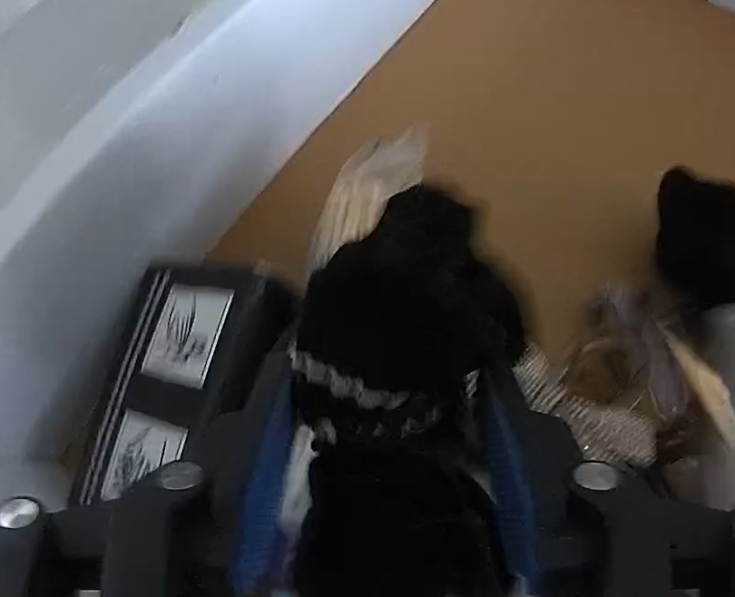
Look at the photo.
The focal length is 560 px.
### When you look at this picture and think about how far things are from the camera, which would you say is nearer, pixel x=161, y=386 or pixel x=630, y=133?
Pixel x=161, y=386.

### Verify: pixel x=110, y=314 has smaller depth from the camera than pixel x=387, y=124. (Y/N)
Y.

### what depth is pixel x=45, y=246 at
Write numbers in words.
Fifteen centimetres.

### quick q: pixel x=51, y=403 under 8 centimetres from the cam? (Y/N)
N.

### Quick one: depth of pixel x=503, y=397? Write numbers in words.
Ten centimetres.

